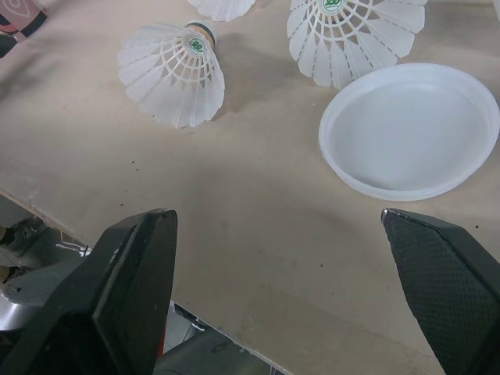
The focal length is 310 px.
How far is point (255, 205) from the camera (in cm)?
16.6
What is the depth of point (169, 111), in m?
0.214
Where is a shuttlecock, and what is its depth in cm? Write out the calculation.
Pixel: (170, 73)
Endpoints: (164, 24), (178, 126)
Span in the image = sqrt((178 - 164)^2 + (126 - 24)^2) = 103 px
Real span ≈ 6.8 cm
Distance from the camera = focal length * real span / span in the image = 310 * 6.8 / 103 = 20.5 cm
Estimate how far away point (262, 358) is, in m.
0.128
